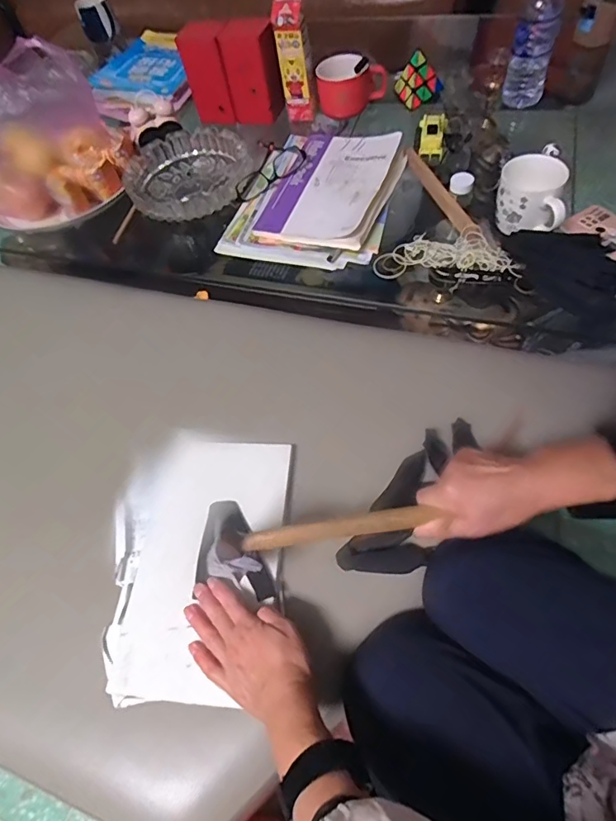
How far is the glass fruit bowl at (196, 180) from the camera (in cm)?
84.9
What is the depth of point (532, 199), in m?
0.64
